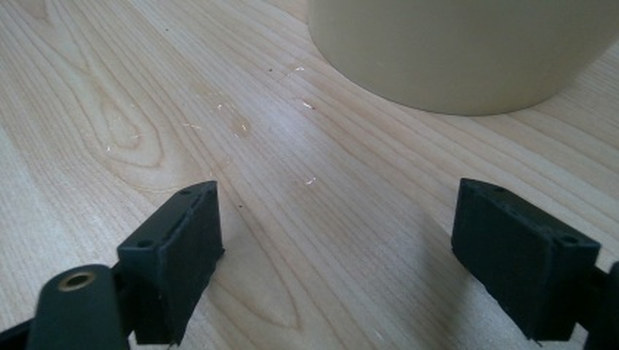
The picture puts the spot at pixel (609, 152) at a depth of 4.7 in.
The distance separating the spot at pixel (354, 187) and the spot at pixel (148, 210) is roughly 2.8 in.
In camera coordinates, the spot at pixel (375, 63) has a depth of 4.8 in.
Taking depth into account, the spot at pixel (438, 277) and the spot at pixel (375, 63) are 3.2 in apart.
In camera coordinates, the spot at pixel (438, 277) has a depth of 3.8 in.
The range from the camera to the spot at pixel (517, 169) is 4.6 in.
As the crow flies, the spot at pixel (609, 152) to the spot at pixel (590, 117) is 0.7 in.
